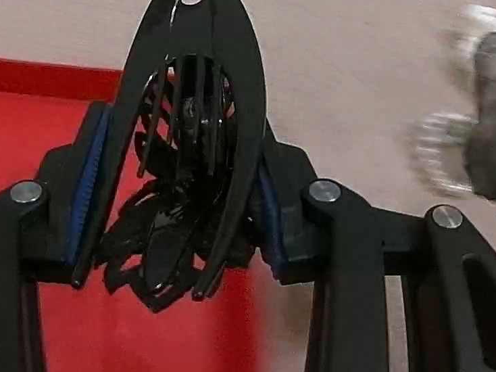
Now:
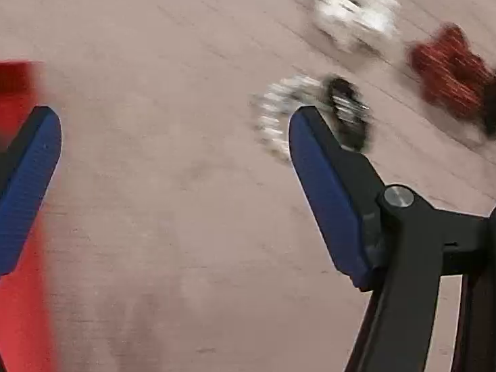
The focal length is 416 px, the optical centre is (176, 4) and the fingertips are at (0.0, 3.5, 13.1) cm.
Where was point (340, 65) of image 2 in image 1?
[472, 102]
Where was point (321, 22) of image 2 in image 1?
[460, 59]
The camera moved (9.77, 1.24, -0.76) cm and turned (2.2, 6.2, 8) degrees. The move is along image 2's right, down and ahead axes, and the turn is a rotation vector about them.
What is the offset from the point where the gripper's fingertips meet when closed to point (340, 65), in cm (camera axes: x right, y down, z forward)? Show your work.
Same point in image 1: (472, 102)
Lens distortion: too large to triangulate
Depth ~ 31.8 cm
Right of the camera ~ 13.3 cm
Down from the camera ~ 4.9 cm
Offset = (right, down, depth) - fingertips = (13.3, 4.9, 31.8) - (0.0, 3.5, 13.1) = (13.3, 1.4, 18.7) cm
If I closed now, would that point be between the fingertips? no
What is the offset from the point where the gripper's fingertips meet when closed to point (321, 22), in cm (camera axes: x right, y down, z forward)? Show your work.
Same point in image 1: (460, 59)
Lens distortion: too large to triangulate
Depth ~ 33.1 cm
Right of the camera ~ 12.0 cm
Down from the camera ~ 1.5 cm
Offset = (right, down, depth) - fingertips = (12.0, 1.5, 33.1) - (0.0, 3.5, 13.1) = (12.0, -2.0, 20.0) cm
If I closed now, would that point be between the fingertips? no
